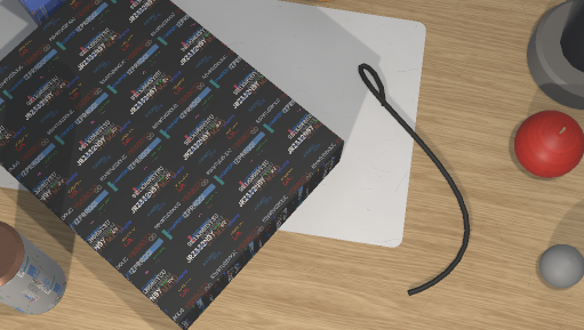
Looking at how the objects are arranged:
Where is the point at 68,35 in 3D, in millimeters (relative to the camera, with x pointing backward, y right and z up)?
(-725, -207, 119)

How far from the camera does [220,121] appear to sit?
0.70 m

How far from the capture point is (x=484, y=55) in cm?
79.3

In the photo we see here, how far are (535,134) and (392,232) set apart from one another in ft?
0.52

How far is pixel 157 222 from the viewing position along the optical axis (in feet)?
2.19

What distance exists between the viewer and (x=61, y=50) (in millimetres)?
720

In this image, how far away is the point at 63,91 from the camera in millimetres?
707

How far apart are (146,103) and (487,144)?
1.079ft

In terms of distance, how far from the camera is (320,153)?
0.69 metres

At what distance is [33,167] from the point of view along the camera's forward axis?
68.2 centimetres

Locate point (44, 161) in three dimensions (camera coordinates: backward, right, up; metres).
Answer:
(-0.684, -0.217, 0.003)

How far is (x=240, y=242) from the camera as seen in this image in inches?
26.19

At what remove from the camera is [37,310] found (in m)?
0.67

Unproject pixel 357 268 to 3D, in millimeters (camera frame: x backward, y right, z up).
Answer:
(-717, 60, -96)
